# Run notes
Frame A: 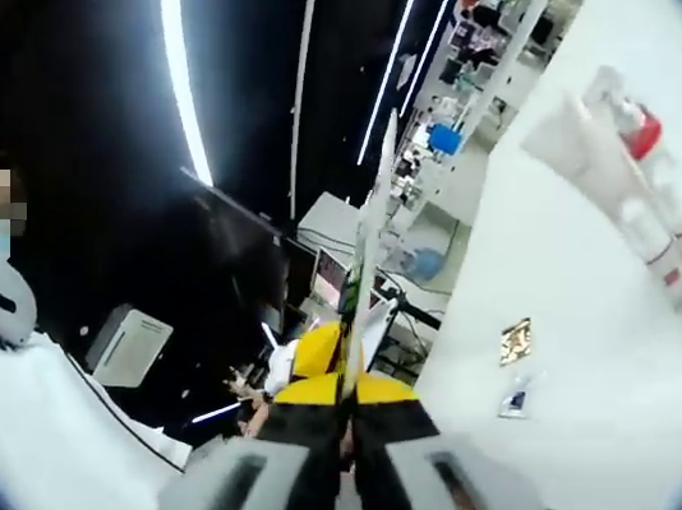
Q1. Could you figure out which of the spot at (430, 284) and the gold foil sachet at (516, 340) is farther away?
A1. the spot at (430, 284)

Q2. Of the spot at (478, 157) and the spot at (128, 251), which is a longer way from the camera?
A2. the spot at (478, 157)

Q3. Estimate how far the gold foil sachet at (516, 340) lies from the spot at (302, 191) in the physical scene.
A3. about 4.62 meters

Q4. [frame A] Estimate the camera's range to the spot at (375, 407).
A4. about 0.08 meters

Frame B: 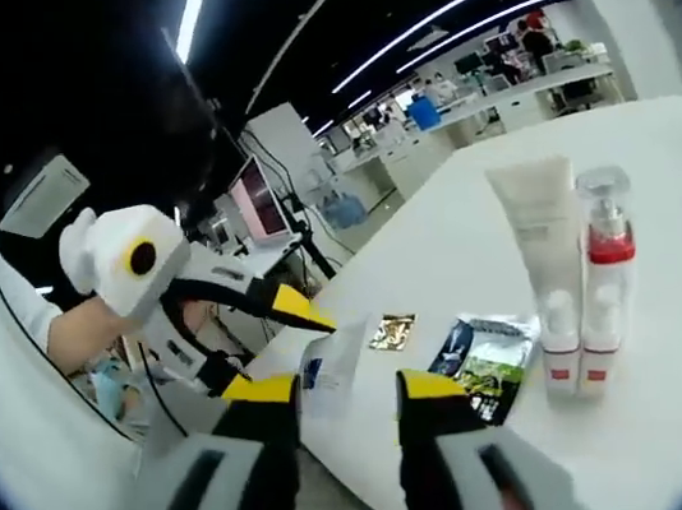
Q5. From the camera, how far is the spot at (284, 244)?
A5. about 0.70 meters

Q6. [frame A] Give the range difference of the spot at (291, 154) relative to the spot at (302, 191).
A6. about -1.12 meters

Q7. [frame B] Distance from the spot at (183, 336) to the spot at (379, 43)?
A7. about 5.35 meters

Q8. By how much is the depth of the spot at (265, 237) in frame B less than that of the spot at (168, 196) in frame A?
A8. 1.20 meters

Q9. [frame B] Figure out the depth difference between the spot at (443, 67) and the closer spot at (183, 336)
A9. about 4.14 meters

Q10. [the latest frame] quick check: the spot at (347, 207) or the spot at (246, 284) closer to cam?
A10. the spot at (246, 284)

